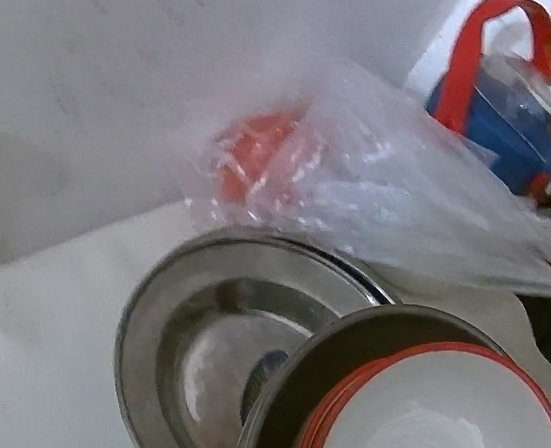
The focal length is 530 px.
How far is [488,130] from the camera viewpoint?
267 mm

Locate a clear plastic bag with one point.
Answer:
(347, 190)

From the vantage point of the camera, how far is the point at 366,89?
0.873 feet

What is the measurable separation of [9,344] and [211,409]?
0.100m

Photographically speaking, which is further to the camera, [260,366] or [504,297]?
[504,297]

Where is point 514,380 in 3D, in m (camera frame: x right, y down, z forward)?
(0.076, 0.046, 0.150)

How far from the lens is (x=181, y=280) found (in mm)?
243

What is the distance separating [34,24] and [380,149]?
160 millimetres

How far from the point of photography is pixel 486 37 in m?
0.292

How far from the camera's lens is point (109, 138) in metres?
0.245

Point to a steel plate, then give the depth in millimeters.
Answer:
[311,367], 144 millimeters

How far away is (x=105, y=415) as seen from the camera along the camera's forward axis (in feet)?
0.709

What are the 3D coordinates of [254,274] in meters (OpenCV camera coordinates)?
(-0.011, 0.025, 0.267)

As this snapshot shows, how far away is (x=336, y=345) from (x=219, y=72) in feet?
0.552

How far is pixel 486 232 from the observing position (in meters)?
0.228

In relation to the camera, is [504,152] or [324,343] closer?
[324,343]

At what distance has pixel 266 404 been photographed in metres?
0.136

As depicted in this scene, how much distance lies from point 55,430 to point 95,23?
170mm

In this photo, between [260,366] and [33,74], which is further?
[260,366]
